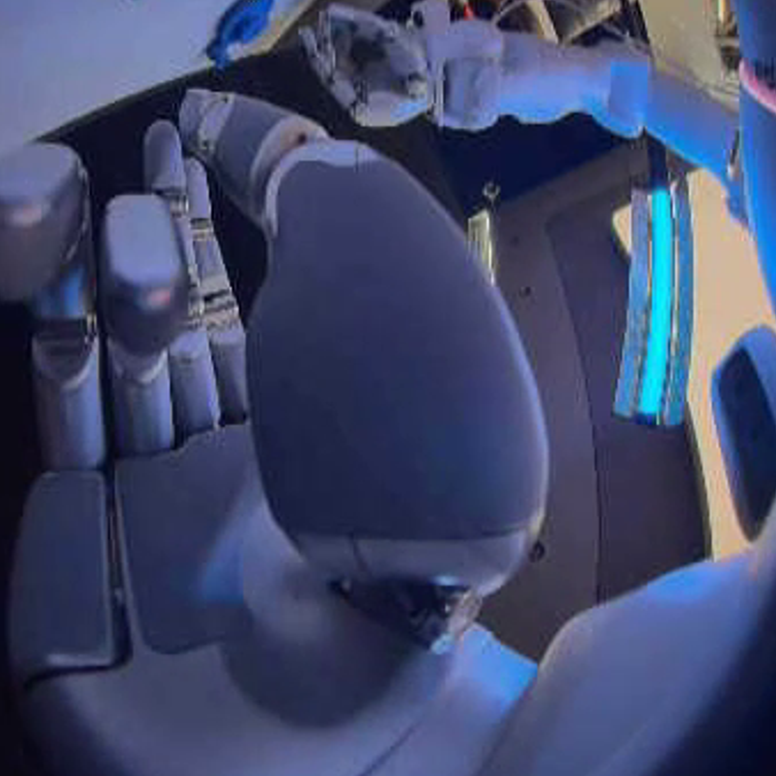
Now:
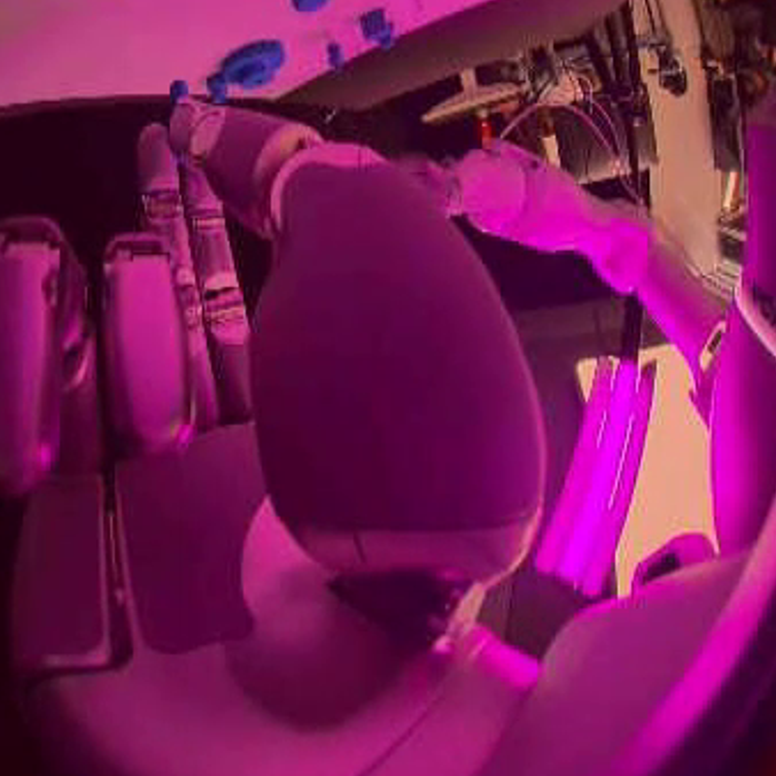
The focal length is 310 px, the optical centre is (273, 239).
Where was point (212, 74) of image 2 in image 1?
[211, 41]
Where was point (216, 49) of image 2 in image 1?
[214, 13]
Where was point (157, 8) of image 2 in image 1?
out of view
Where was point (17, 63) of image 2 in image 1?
[35, 88]
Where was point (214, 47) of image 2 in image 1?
[212, 11]
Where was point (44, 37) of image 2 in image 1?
[59, 50]
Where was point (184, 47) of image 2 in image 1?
[184, 19]
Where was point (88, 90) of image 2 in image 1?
[102, 97]
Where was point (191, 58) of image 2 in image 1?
[193, 30]
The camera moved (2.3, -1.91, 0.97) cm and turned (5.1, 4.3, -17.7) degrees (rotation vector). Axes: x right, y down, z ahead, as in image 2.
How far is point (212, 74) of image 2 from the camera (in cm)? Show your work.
In image 1: (211, 41)
Lens distortion: too large to triangulate
Estimated depth ≈ 27.5 cm
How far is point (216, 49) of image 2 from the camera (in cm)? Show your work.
In image 1: (214, 13)
Lens distortion: too large to triangulate
Estimated depth ≈ 22.9 cm
